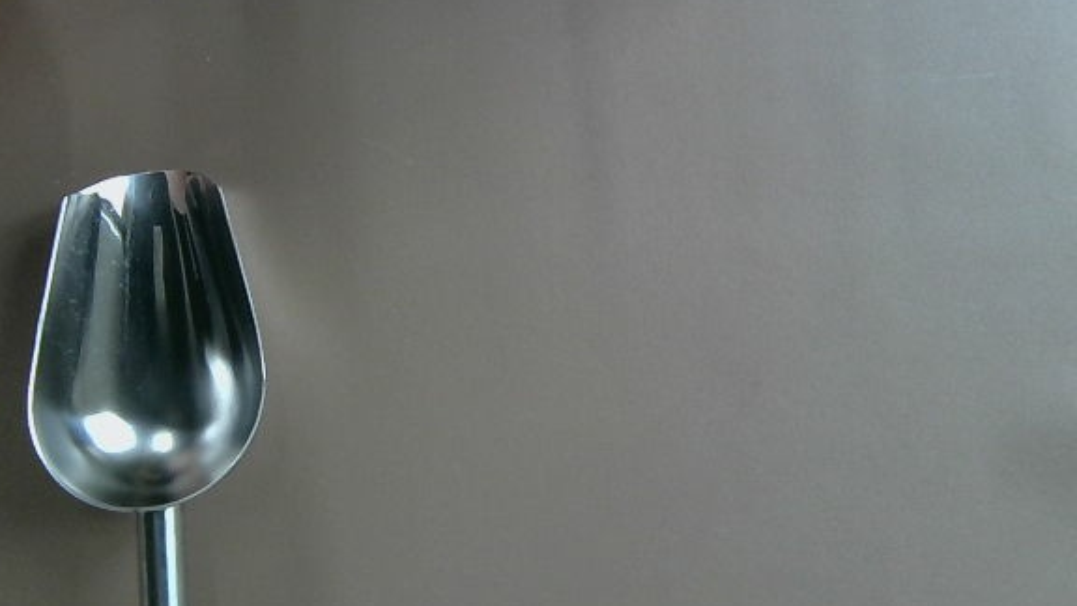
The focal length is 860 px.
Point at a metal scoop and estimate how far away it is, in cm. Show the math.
Pixel: (144, 406)
Edge pixels: (29, 411), (248, 443)
Size in the image = √((248 - 29)² + (443 - 411)²) = 221 px
Actual size ≈ 8.9 cm
Distance from the camera = focal length × actual size / size in the image = 860 × 8.9 / 221 = 34.6 cm
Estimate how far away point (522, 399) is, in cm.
40.1
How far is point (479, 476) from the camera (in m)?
0.399
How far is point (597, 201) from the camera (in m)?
0.405
